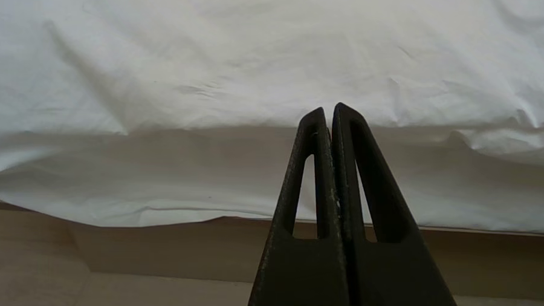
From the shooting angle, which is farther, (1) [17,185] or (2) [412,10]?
(1) [17,185]

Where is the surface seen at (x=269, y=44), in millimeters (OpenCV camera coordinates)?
(-2, -111, 400)

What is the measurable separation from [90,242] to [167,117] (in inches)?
20.26

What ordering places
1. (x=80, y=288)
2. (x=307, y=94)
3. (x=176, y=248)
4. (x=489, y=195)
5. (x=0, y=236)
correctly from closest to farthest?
(x=307, y=94) → (x=489, y=195) → (x=176, y=248) → (x=80, y=288) → (x=0, y=236)

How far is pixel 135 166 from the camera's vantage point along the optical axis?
54.2 centimetres

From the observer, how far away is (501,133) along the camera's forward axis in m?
0.39

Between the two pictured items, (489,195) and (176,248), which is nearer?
(489,195)

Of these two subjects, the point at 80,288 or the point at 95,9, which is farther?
the point at 80,288

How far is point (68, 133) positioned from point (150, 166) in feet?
0.44

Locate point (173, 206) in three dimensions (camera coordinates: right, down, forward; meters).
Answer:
(-0.137, 0.074, 0.565)

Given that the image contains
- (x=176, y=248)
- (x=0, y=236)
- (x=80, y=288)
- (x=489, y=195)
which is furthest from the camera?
(x=0, y=236)

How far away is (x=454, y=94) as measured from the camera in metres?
0.38

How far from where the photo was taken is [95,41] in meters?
0.39

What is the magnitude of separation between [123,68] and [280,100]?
0.16 metres

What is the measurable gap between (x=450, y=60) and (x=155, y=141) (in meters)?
0.36

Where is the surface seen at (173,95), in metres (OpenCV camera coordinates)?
(-0.095, -0.056, 0.389)

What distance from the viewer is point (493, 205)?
0.52 meters

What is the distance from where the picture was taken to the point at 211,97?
0.39 meters

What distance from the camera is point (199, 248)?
76.3 cm

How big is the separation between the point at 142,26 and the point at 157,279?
0.60 m

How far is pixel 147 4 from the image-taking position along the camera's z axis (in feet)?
1.34

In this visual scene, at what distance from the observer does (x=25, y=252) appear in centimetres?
90.1

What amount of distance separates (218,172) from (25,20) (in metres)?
0.27
